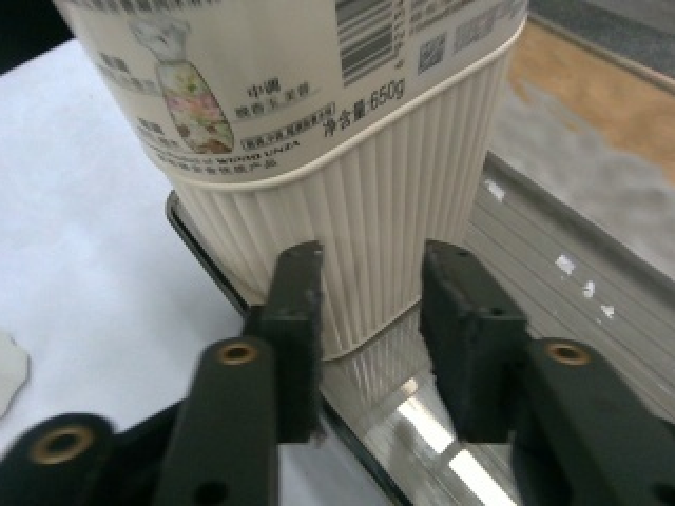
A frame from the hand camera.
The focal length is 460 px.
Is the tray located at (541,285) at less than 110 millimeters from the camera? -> No
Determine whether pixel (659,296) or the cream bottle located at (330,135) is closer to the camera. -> The cream bottle located at (330,135)
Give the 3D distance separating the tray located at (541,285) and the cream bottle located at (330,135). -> 14.6 centimeters
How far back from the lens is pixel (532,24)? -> 17.7 centimeters
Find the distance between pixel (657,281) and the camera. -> 19.5 centimeters
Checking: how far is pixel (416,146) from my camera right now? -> 10.9 centimeters
